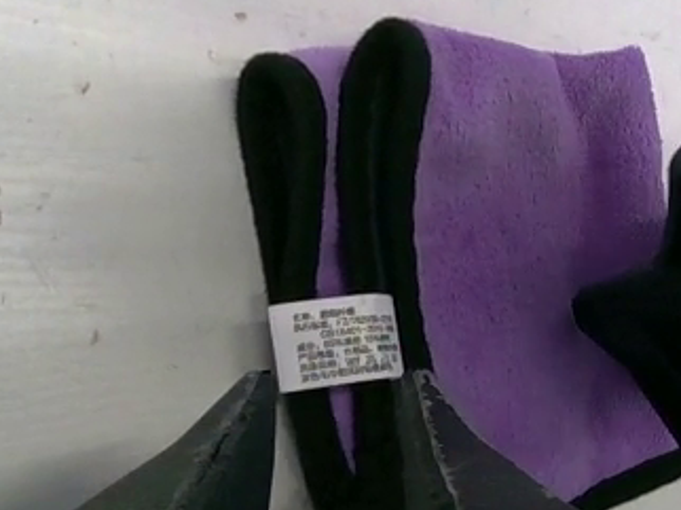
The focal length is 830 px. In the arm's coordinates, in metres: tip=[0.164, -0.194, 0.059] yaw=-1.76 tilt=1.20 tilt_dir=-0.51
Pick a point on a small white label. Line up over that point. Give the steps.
Small white label: at (337, 341)
Where the gripper would land: (205, 403)
Error right in the picture ~ 0.026 m
Error up in the picture ~ 0.015 m
Picture right, in the arm's axes = (cos(yaw), sin(yaw)) = (cos(-1.76), sin(-1.76)) = (-0.188, -0.982)
Picture up, in the arm's axes = (-sin(yaw), cos(yaw)) = (0.982, -0.188)
Move = error right * picture right + error up * picture up = 0.026 * (-0.188, -0.982) + 0.015 * (0.982, -0.188) = (0.010, -0.028) m
Goal = tip + move = (0.164, -0.194) + (0.010, -0.028) = (0.174, -0.222) m
Distance to move = sqrt(0.010**2 + (-0.028)**2) = 0.030 m
Already lined up (within 0.02 m)? 0.030 >= 0.02, so no
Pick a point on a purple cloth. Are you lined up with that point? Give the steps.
Purple cloth: at (538, 185)
Where the gripper would land: (205, 403)
Error right in the picture ~ 0.097 m
Error up in the picture ~ 0.067 m
Picture right, in the arm's axes = (cos(yaw), sin(yaw)) = (cos(-1.76), sin(-1.76)) = (-0.188, -0.982)
Picture up, in the arm's axes = (-sin(yaw), cos(yaw)) = (0.982, -0.188)
Move = error right * picture right + error up * picture up = 0.097 * (-0.188, -0.982) + 0.067 * (0.982, -0.188) = (0.048, -0.108) m
Goal = tip + move = (0.164, -0.194) + (0.048, -0.108) = (0.212, -0.302) m
Distance to move = sqrt(0.048**2 + (-0.108)**2) = 0.118 m
Lined up (within 0.02 m)? 0.118 >= 0.02, so no
